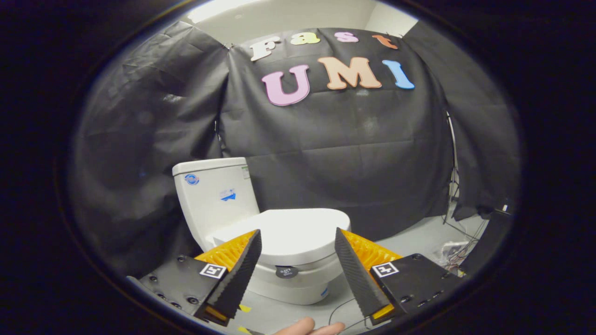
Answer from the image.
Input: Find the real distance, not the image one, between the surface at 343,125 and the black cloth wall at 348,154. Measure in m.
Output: 0.180
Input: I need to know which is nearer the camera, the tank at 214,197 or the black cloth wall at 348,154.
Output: tank
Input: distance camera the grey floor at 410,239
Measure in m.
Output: 0.659
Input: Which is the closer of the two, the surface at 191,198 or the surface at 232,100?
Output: surface at 191,198
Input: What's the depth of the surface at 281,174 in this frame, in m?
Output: 0.860
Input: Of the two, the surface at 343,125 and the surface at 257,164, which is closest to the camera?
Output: surface at 343,125
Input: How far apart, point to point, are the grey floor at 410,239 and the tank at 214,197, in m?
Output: 1.051
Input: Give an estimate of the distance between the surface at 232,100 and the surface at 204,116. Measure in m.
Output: 0.250
